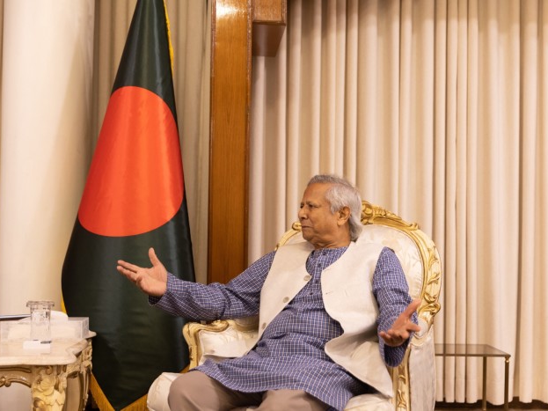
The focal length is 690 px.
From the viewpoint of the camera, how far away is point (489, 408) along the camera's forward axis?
3.74 meters

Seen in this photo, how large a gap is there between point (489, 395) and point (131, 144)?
2.32m

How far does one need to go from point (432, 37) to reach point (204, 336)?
86.9 inches

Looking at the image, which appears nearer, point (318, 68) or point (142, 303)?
point (142, 303)

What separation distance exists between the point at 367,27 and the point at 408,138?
65 cm

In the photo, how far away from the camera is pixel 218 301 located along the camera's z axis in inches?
102

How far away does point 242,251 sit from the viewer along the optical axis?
3211 mm

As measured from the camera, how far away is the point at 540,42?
384 cm

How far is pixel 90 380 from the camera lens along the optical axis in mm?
2956

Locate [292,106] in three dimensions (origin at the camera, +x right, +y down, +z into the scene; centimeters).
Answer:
(10, -54, 377)

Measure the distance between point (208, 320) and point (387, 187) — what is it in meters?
1.59

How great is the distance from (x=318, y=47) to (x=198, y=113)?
29.6 inches

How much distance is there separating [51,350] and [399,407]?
124 cm

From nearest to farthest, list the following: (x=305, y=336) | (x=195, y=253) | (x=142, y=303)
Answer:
(x=305, y=336), (x=142, y=303), (x=195, y=253)

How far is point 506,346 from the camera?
3741 mm

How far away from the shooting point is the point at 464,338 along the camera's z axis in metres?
3.73

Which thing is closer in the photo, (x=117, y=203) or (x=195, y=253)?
(x=117, y=203)

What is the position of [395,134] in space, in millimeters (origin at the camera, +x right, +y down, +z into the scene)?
(666, -391, 3771)

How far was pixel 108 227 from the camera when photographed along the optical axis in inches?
119

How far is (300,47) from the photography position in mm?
3775

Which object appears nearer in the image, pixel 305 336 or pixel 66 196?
pixel 305 336

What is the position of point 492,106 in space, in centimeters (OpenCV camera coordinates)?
(120, -55, 376)

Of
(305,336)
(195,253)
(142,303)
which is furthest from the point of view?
(195,253)
